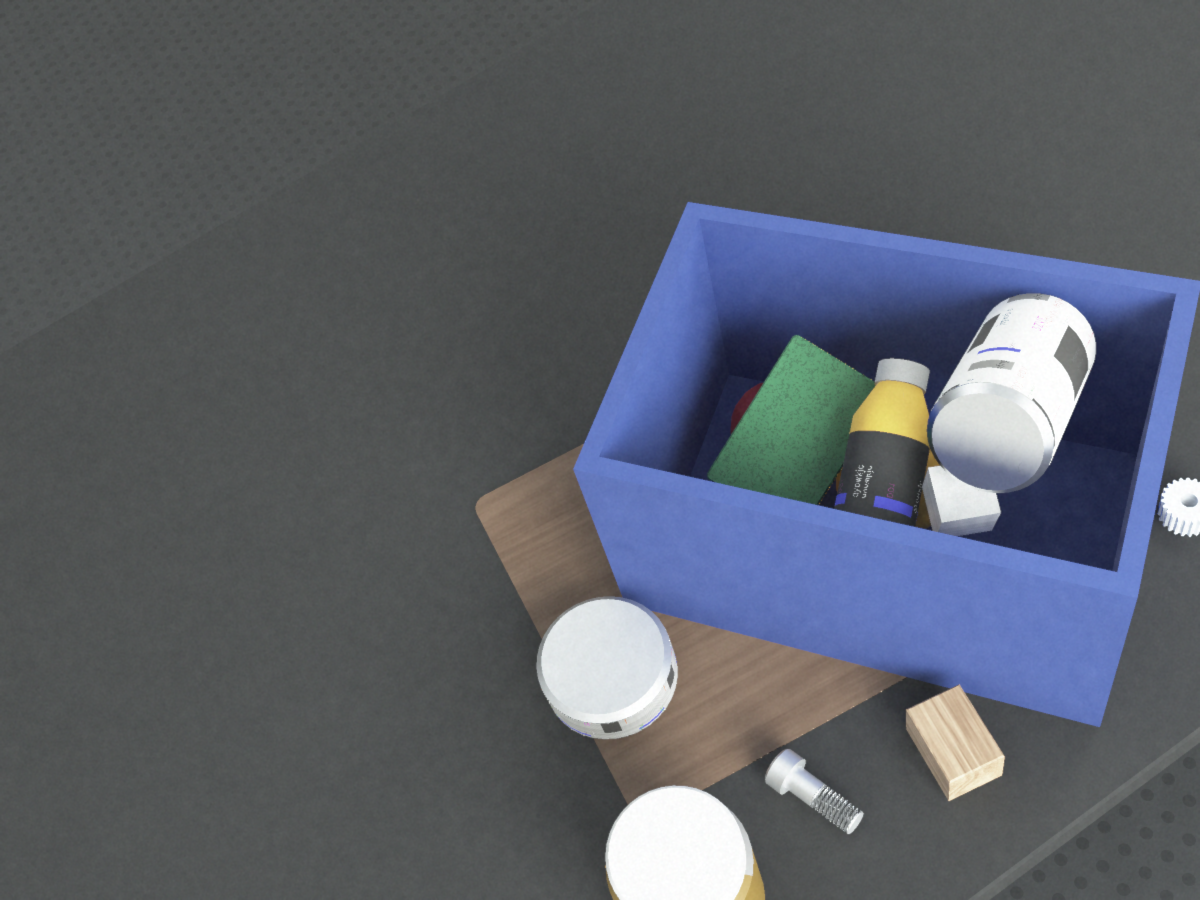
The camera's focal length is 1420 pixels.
Operator: From the bottle at (888, 446), how far is the spot at pixel (714, 54)? Report lengths in cm. Roughly is fine.
Robot: 51
Operator: Report the depth value at the spot at pixel (1032, 183). Report lengths in cm. Roughly is fine.
Robot: 106
Operator: What depth does the camera see the bottle at (888, 446) at? Report lengths in cm. Roughly is fine.
Robot: 81
Operator: Report the depth value at the bolt at (811, 790). Report lengths in cm. Roughly is fine.
Robot: 82
Operator: How much distance separates the camera from the can at (1012, 394)? Report lengths in cm. Roughly is fine.
Robot: 72
Operator: How far does the camera sit from the sponge at (794, 427)? Report lengths in cm. Roughly is fine.
Robot: 86
